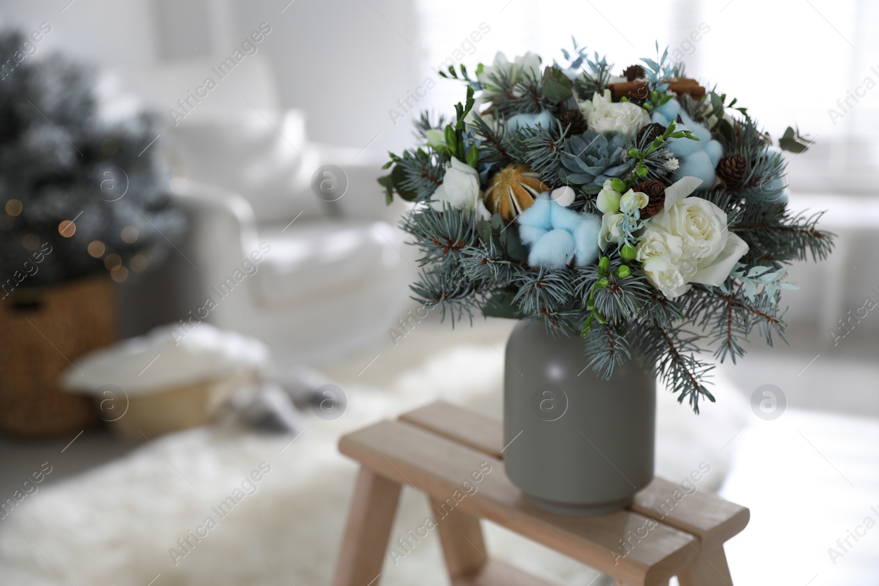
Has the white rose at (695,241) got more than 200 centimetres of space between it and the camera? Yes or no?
no

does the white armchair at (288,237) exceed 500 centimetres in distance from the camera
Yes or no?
no

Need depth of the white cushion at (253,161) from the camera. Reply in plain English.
The white cushion at (253,161) has a depth from the camera of 298.7 centimetres.

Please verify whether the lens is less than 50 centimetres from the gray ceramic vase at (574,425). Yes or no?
no

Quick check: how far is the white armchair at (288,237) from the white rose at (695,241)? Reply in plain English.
Measured point to point, the white armchair at (288,237) and the white rose at (695,241) are 191.3 centimetres apart.

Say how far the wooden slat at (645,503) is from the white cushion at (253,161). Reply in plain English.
The vector from the wooden slat at (645,503) to the white cushion at (253,161) has a length of 193.9 centimetres.

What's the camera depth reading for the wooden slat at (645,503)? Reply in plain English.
The range from the camera to the wooden slat at (645,503) is 127.0 centimetres.

